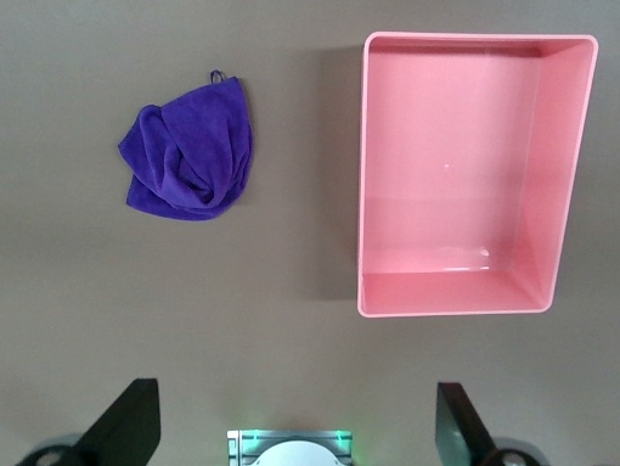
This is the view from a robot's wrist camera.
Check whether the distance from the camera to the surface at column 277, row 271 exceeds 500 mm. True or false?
True
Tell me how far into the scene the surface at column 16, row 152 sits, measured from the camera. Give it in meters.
0.593 m
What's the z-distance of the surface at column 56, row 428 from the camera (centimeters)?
74.9 cm
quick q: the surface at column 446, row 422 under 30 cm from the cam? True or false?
True
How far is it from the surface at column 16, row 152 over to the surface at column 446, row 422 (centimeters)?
63.0 cm
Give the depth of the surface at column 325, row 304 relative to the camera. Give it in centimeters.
67.4 cm
